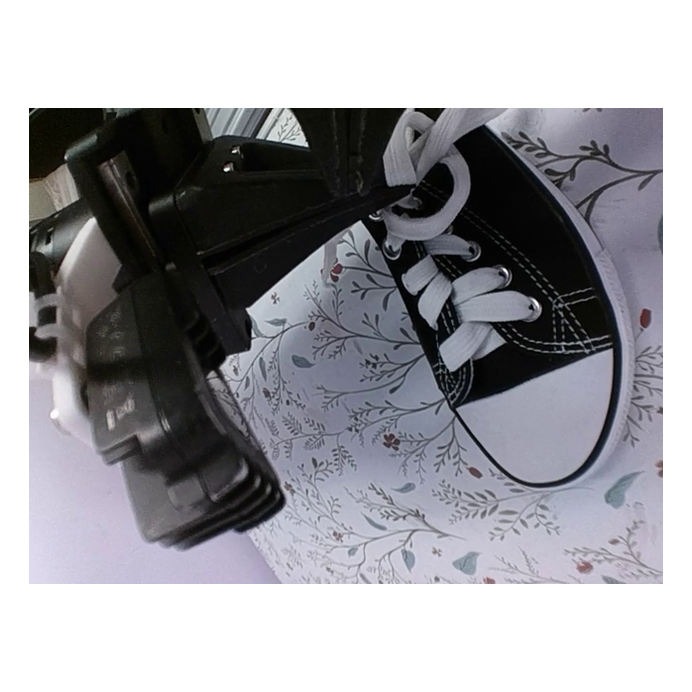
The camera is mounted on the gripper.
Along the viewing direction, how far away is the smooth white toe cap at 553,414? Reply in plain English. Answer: Close to 10.9 cm.
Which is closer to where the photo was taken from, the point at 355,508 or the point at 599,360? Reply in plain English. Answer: The point at 599,360.
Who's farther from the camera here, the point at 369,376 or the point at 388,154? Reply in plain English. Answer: The point at 369,376 is more distant.
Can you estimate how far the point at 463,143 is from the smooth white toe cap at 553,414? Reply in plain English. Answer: They're about 11.1 cm apart.
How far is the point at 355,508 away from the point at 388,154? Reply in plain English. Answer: About 27.2 cm, straight-line.
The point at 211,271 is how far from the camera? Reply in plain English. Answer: That's 9.7 cm.
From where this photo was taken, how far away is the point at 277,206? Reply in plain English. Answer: Roughly 9.5 cm.
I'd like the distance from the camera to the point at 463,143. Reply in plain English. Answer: Approximately 11.2 cm.
